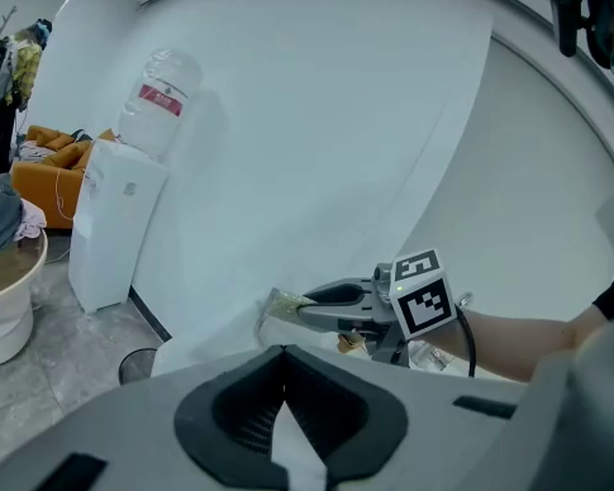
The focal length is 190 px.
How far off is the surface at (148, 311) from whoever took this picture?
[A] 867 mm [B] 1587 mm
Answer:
[A] 867 mm
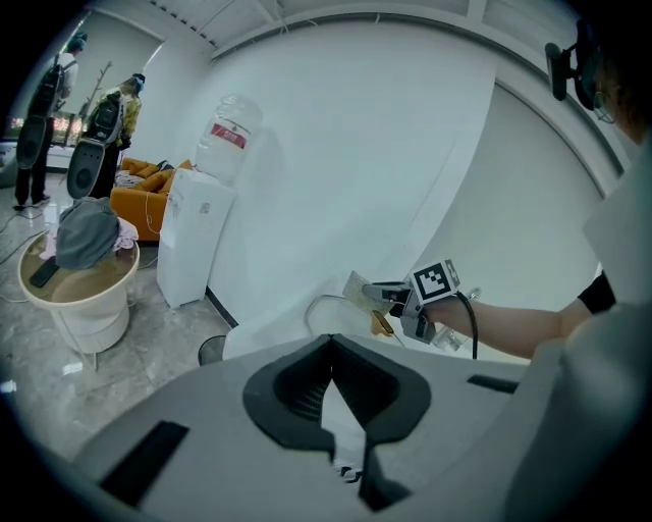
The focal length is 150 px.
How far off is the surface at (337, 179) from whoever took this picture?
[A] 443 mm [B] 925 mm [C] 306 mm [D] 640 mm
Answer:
[D] 640 mm
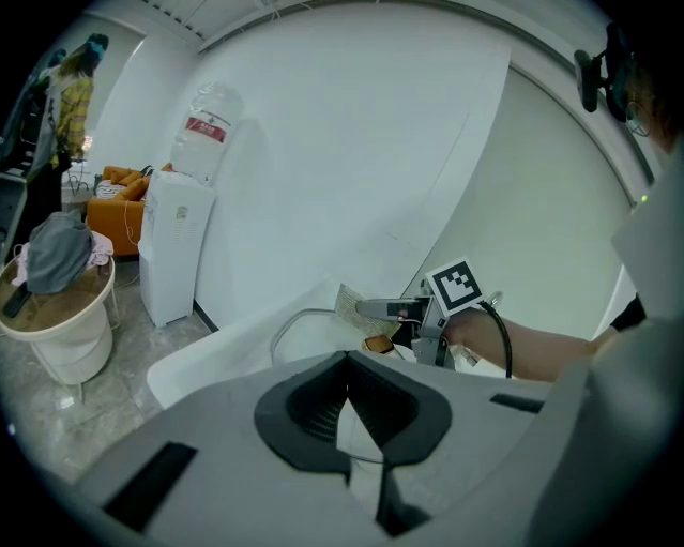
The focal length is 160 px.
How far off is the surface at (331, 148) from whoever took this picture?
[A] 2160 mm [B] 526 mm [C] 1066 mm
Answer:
[B] 526 mm
